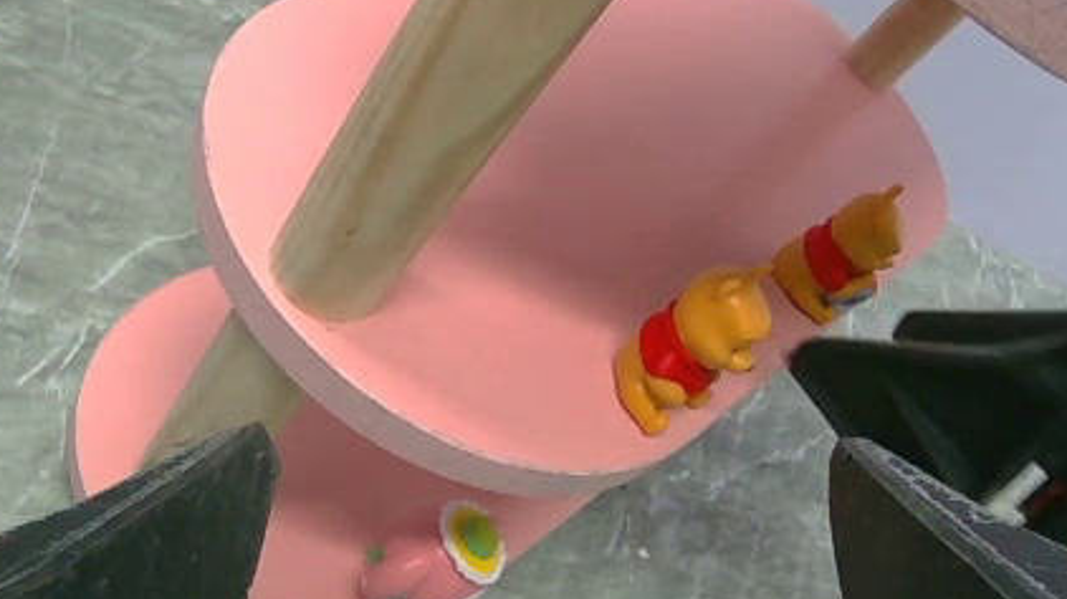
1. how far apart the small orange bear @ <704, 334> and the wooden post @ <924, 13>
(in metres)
About 0.303 metres.
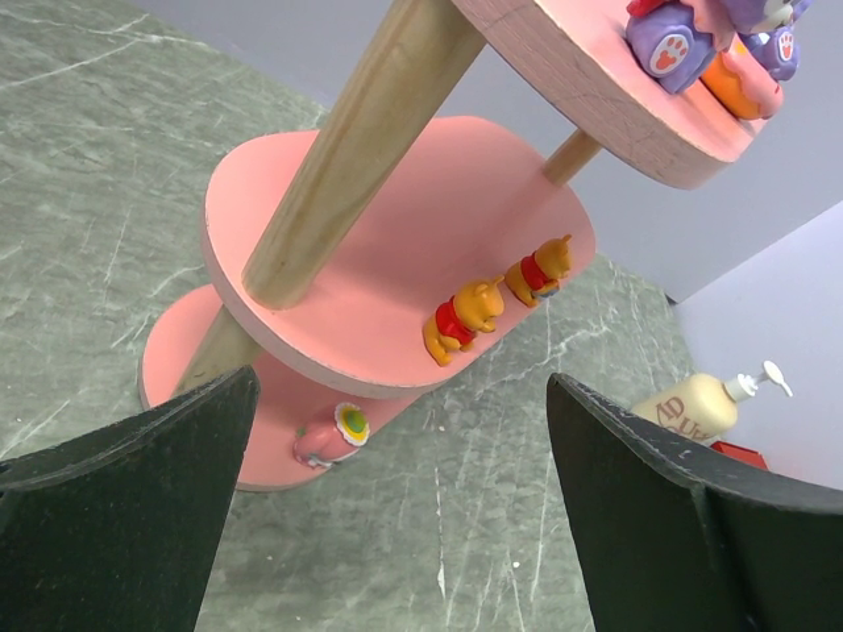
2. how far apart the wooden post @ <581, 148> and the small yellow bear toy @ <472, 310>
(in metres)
About 0.302 metres.
